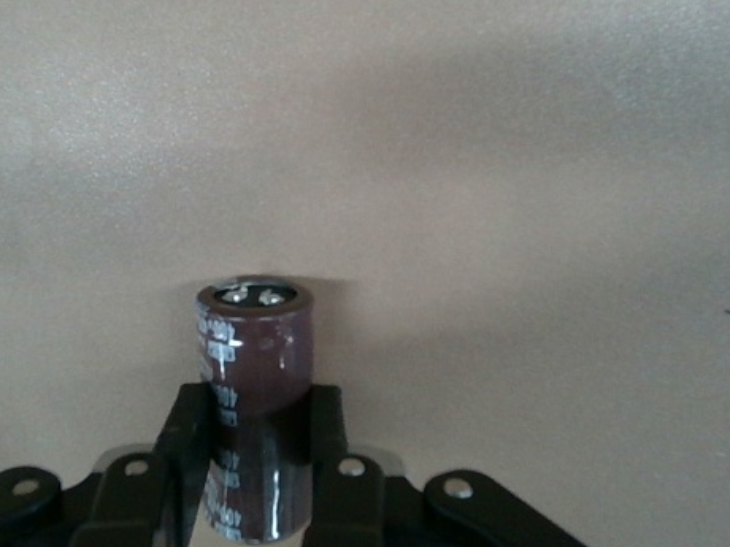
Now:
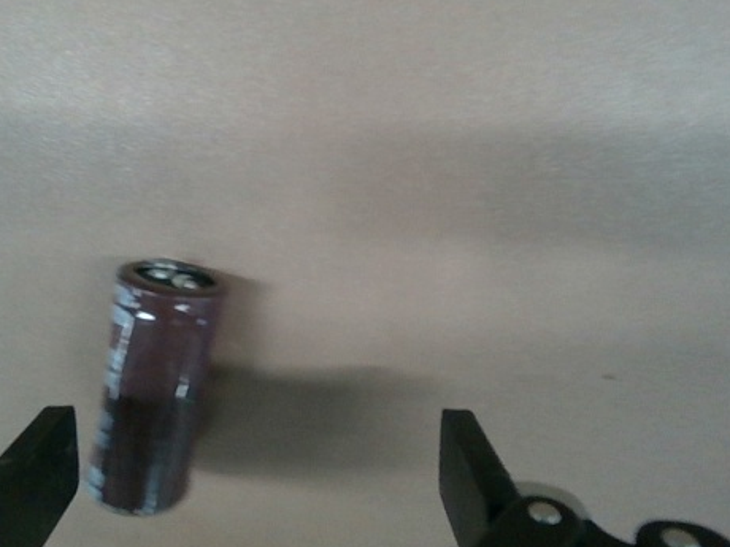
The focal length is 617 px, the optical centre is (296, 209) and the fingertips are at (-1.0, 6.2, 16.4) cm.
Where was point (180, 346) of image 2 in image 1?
[277, 368]
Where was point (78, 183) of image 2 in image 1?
[138, 213]
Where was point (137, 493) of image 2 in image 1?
[262, 522]
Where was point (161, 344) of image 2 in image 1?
[258, 370]
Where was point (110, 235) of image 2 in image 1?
[181, 260]
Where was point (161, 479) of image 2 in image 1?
[280, 503]
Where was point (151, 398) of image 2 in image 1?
[261, 424]
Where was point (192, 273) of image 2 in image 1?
[274, 286]
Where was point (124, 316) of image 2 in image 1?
[218, 348]
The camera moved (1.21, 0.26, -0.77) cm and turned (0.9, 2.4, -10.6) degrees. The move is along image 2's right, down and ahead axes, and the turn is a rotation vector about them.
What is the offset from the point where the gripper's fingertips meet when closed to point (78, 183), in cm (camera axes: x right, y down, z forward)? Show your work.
In image 1: (138, 213)
Lens distortion: small
Without the rotation = (138, 213) rotated by (-0.9, -2.4, 10.6) degrees = (111, 191)
Parallax in x = 111 − 78 = 33 px
Pixels from centre = 111 − 296 = -185 px
Depth = (focal length × move right − pixels from centre × move ahead) ÷ parallax = (617 × 1.21 − (-185) × (-0.77)) ÷ 33 = (746.57 − 142.45) ÷ 33 = 604.12 ÷ 33 = 18.3 cm
Right of the camera = (x − centre x) × depth ÷ focal length = (78 − 296) × 18.3 ÷ 617 = -6.5 cm
Down from the camera = (y − centre y) × depth ÷ focal length = (183 − 209) × 18.3 ÷ 617 = -0.8 cm
From the fingertips = (right, down, depth) − fingertips = (-6.5, -0.8, 18.3) − (-1.0, 6.2, 16.4) = (-5.5, -7.0, 1.9) cm
Would the fingertips close on that exact spot? no
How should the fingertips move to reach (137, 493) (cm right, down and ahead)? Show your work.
In image 1: (262, 522)
Lens distortion: small
Without the rotation = (262, 522) rotated by (-0.9, -2.4, 10.6) degrees = (177, 522)
Parallax in x = 177 − 137 = 40 px
Pixels from centre = 177 − 296 = -119 px
Depth = (focal length × move right − pixels from centre × move ahead) ÷ parallax = (617 × 1.21 − (-119) × (-0.77)) ÷ 40 = (746.57 − 91.63) ÷ 40 = 654.94 ÷ 40 = 16.4 cm
Right of the camera = (x − centre x) × depth ÷ focal length = (137 − 296) × 16.4 ÷ 617 = -4.2 cm
Down from the camera = (y − centre y) × depth ÷ focal length = (493 − 209) × 16.4 ÷ 617 = 7.5 cm
From the fingertips = (right, down, depth) − fingertips = (-4.2, 7.5, 16.4) − (-1.0, 6.2, 16.4) = (-3.2, 1.3, 0.0) cm
Would the fingertips close on that exact spot? maybe
